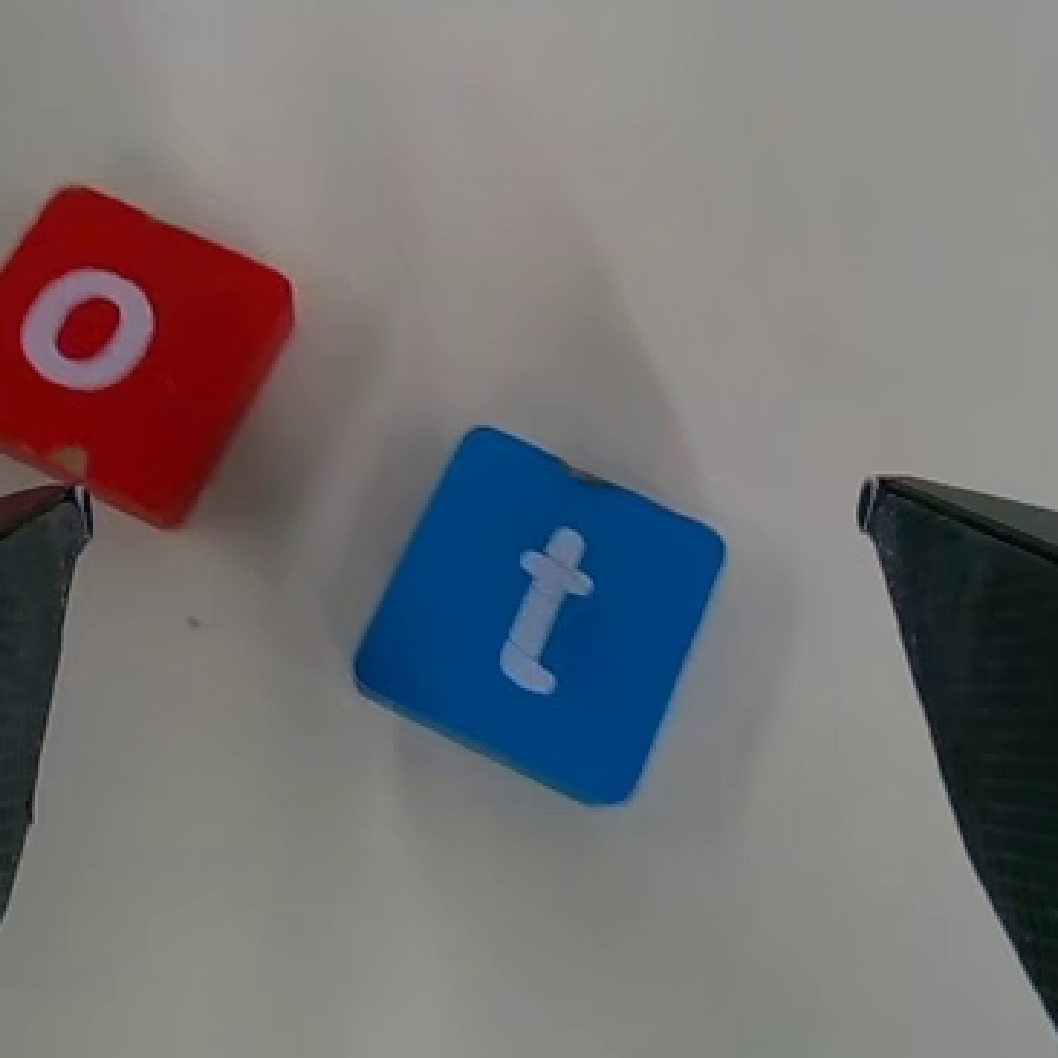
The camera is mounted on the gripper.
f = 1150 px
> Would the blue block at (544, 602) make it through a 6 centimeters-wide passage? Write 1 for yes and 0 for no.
1
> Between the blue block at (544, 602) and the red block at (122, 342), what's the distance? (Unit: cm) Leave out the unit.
5.6
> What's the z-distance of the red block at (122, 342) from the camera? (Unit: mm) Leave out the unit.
131
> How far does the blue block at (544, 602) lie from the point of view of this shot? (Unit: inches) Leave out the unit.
4.8
